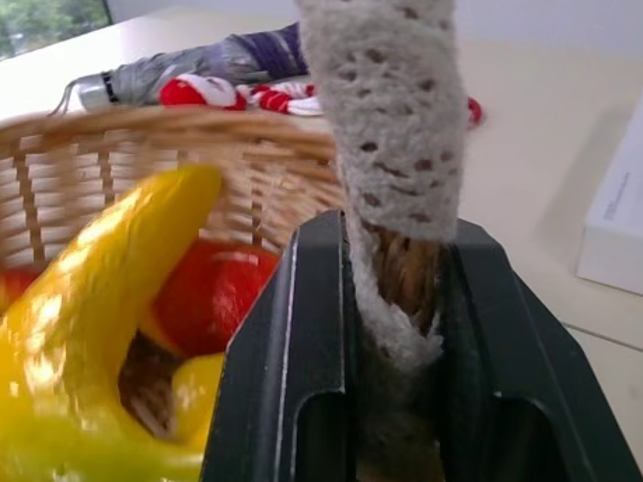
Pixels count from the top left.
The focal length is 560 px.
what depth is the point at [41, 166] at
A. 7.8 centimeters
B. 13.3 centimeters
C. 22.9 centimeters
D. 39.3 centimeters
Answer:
C
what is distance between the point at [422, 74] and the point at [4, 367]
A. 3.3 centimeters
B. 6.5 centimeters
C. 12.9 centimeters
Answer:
C
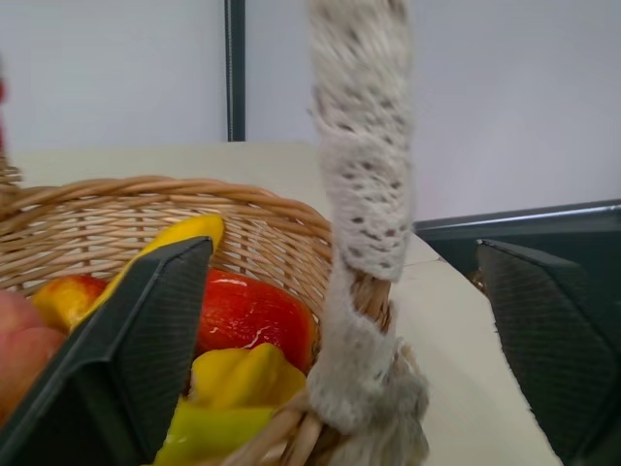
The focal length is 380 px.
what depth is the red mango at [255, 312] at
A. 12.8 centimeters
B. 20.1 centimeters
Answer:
B
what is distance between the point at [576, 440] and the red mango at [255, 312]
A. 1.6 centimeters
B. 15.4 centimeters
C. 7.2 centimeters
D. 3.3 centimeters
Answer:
B
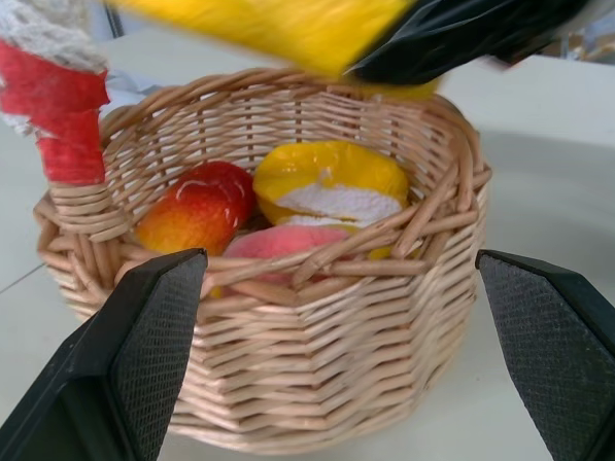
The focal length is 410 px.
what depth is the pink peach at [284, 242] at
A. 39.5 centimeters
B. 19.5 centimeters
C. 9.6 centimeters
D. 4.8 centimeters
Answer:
B
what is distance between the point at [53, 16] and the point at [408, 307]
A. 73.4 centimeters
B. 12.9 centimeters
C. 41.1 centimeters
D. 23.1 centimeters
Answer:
B
